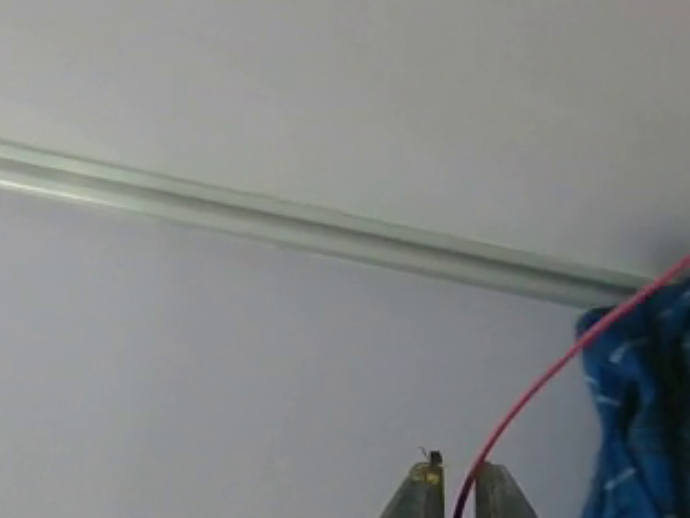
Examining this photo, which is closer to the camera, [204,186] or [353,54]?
[353,54]

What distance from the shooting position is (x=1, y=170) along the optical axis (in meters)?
0.691

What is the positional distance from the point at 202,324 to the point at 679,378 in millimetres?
363

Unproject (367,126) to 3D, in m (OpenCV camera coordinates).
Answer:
(0.012, -0.064, 0.441)

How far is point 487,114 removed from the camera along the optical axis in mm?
377

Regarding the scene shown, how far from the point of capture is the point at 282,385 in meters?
0.674

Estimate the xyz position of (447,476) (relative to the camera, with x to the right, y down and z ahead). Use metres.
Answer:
(0.078, 0.167, 0.655)

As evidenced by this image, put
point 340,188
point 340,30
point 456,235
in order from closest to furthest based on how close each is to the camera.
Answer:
point 340,30 < point 340,188 < point 456,235

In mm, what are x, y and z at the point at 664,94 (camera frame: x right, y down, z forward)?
(114, -59, 307)

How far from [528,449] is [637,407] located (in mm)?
169

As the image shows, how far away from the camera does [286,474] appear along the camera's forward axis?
66.4cm

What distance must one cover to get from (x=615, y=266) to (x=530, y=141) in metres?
0.250

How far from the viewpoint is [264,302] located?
0.684 meters

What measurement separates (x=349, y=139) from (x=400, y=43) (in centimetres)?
14.3

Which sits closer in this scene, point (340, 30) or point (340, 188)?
point (340, 30)

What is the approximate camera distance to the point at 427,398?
0.665m

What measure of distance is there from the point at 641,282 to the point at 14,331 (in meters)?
0.472

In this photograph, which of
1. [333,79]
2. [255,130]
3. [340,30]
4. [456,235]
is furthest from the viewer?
[456,235]

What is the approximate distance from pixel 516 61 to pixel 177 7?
0.130m

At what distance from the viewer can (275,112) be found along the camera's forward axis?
0.455 metres

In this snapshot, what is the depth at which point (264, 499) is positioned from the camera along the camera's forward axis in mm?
663

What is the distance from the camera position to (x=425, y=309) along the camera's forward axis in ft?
2.215

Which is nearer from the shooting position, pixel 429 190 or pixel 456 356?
pixel 429 190
